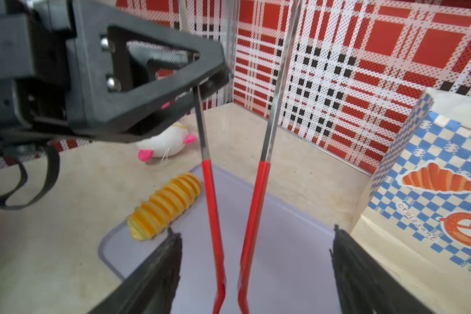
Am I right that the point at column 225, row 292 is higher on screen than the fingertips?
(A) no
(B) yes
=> A
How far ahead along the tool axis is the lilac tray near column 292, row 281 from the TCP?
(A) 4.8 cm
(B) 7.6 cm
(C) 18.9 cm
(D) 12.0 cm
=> D
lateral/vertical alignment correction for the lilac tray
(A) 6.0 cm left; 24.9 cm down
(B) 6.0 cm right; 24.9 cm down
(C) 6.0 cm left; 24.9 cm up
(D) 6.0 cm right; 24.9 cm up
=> B
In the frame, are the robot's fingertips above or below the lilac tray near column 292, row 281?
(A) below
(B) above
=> B
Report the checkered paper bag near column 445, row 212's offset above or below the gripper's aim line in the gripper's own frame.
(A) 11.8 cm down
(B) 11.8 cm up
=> A
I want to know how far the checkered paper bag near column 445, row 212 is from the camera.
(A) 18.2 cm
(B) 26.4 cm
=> B
